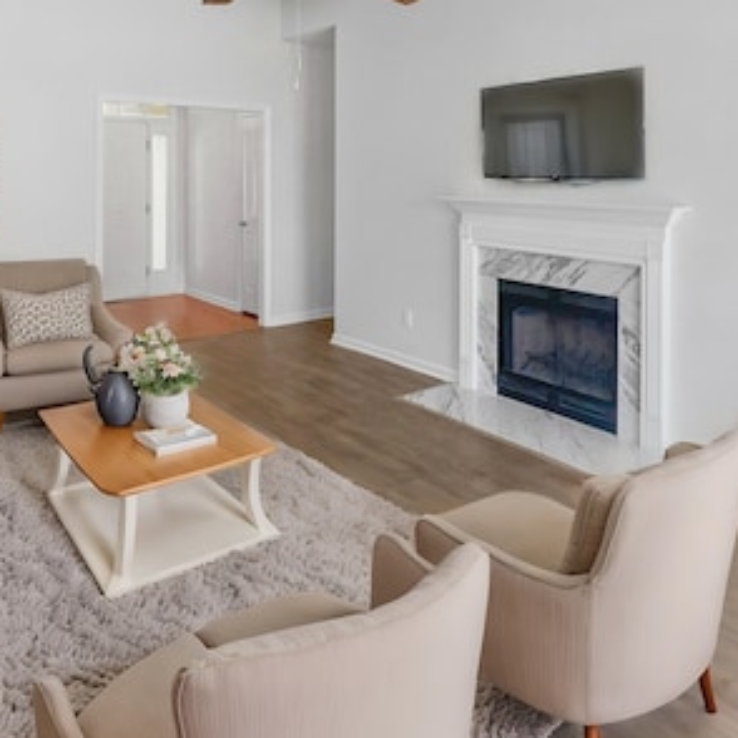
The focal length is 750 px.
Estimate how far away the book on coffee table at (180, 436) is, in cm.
301.4
